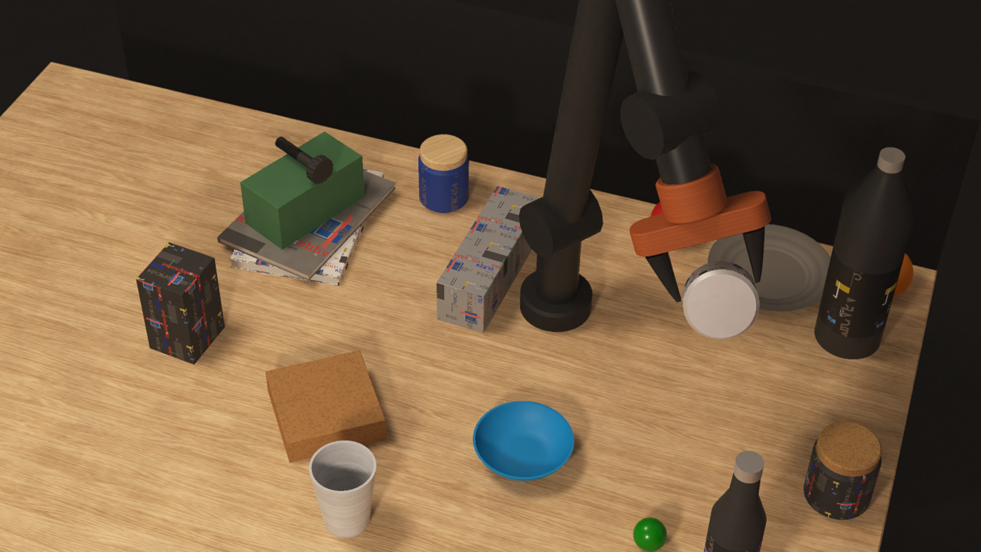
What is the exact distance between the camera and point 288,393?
1.95 metres

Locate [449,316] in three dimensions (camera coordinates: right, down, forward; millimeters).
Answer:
(-54, 54, 2084)

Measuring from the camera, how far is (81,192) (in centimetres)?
227.4

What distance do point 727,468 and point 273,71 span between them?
3.753 feet

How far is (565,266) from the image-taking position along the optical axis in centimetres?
202.6

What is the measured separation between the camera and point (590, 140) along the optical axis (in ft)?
6.09

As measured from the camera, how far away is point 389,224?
2.23 metres

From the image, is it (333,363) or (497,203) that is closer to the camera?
(333,363)

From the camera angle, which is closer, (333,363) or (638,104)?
(638,104)

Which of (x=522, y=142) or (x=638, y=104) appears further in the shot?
(x=522, y=142)

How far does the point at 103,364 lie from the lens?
203.2 centimetres

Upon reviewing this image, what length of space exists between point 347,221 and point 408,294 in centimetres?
15.2

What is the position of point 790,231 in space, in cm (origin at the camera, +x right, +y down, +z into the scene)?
(42.3, -6.3, 221.0)

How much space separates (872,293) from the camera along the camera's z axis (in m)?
1.97

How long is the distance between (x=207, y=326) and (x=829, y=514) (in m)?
0.82

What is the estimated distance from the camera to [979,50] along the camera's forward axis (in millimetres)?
3964

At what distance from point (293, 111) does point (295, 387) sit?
86.2cm

